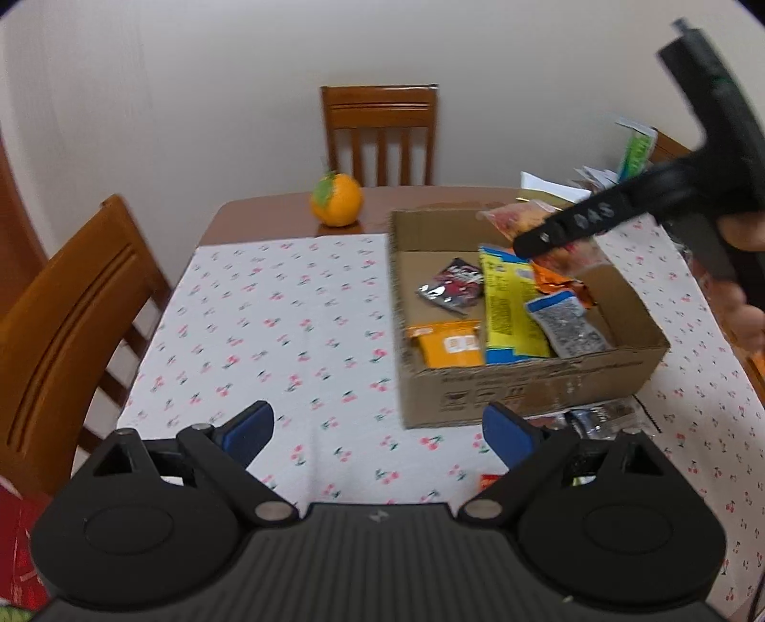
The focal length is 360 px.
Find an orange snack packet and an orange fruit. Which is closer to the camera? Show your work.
Orange snack packet: pixel (447, 344), depth ≈ 29.7 cm
Orange fruit: pixel (335, 197), depth ≈ 48.5 cm
Compare the depths: 29.7 < 48.5
Closer to the camera: orange snack packet
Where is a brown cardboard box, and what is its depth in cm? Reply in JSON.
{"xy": [429, 236], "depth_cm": 43.8}
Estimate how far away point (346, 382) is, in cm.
32.4
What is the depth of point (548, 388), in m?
0.26
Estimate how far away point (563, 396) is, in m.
0.27
